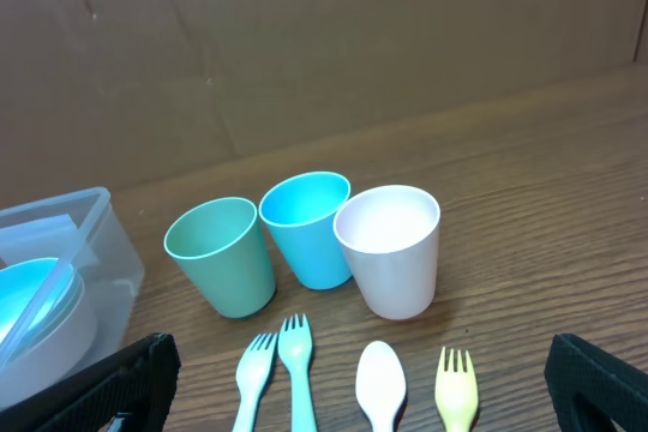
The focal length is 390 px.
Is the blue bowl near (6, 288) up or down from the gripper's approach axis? Down
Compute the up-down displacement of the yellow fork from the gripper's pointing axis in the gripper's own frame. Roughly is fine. 127 millimetres down
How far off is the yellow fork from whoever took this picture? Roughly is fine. ~233 millimetres
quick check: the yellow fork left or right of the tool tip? Right
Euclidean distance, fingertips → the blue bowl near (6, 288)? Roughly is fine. ~404 millimetres
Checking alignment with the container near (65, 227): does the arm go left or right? Left
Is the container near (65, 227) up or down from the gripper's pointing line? Down
